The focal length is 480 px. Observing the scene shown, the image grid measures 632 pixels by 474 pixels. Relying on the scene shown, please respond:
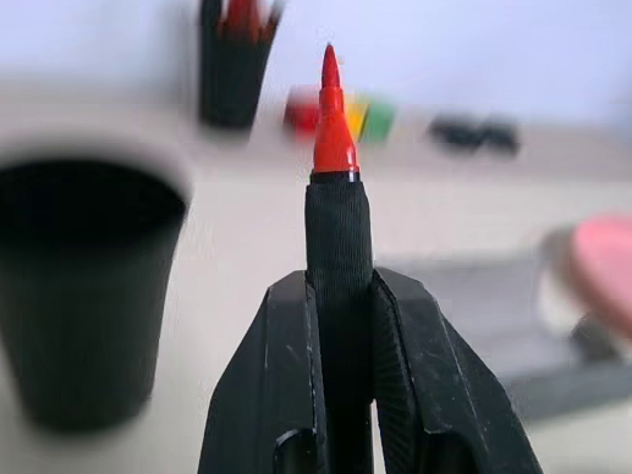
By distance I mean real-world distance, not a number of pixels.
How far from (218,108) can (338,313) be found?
17.28 inches

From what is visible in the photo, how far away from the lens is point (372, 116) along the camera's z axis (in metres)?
0.580

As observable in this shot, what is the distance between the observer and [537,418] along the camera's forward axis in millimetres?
276

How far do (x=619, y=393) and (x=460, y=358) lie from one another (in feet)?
0.953

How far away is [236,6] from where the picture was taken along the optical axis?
43.8 centimetres

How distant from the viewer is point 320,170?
9.9cm

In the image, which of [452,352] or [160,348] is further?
[160,348]

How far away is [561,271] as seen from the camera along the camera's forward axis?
430 mm

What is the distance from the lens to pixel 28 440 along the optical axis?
20.1 centimetres

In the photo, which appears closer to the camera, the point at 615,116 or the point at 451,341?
the point at 451,341

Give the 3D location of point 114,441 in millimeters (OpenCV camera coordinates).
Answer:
(-91, 92, 211)

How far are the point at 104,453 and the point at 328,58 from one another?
190 millimetres

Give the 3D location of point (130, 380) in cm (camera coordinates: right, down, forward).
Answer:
(-8.1, 6.3, 20.5)

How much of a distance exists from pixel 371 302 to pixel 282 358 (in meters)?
0.030

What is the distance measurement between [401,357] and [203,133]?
45.8 cm

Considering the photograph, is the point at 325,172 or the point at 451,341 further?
the point at 325,172

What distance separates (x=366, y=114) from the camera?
0.578 m

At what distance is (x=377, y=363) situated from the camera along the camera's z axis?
0.083 metres

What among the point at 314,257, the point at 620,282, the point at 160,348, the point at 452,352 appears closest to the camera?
the point at 452,352

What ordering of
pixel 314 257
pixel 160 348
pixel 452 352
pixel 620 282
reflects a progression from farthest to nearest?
1. pixel 620 282
2. pixel 160 348
3. pixel 314 257
4. pixel 452 352

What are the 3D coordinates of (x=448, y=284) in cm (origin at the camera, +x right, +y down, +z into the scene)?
(9.3, 3.3, 34.4)

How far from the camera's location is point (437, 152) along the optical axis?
610 millimetres

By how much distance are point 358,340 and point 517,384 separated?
0.209m
